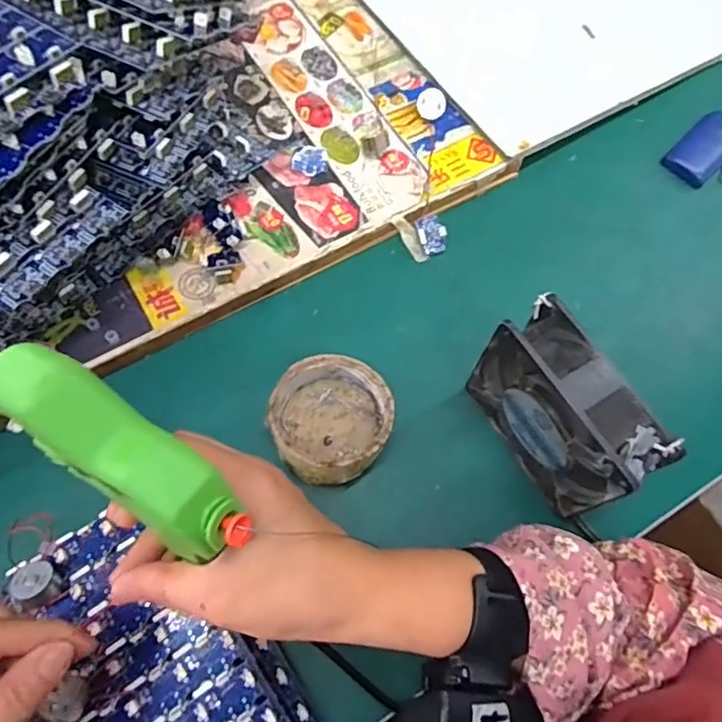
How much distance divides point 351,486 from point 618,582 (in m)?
0.183

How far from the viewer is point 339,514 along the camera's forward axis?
40.3 cm

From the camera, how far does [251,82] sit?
52.5 cm

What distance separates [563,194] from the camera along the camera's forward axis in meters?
0.522

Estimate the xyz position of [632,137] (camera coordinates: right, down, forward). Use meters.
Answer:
(0.257, -0.211, 0.539)

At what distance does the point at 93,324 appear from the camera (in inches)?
16.88

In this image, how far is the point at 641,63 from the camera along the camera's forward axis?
55.5 centimetres

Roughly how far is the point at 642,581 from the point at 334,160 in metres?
0.389

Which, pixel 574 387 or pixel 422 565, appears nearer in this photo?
pixel 422 565

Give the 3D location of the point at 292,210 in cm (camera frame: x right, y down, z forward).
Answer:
(-5.7, -12.5, 47.5)

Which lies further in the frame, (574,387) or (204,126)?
(204,126)

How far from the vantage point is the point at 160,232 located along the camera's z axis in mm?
449

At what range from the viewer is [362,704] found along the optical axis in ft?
1.230

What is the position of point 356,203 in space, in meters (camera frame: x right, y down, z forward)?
(-0.004, -0.132, 0.478)

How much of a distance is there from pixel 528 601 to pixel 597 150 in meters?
0.430

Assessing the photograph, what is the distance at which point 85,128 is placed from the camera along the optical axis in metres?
0.361

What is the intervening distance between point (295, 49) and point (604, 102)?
29.8cm

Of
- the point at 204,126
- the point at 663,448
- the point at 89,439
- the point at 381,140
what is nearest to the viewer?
the point at 89,439

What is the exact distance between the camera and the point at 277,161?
492 mm

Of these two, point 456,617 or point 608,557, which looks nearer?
point 456,617

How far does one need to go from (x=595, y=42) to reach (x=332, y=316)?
1.277 ft

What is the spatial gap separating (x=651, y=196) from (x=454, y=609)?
0.429 m

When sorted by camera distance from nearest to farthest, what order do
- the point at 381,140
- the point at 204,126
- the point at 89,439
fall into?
the point at 89,439, the point at 204,126, the point at 381,140
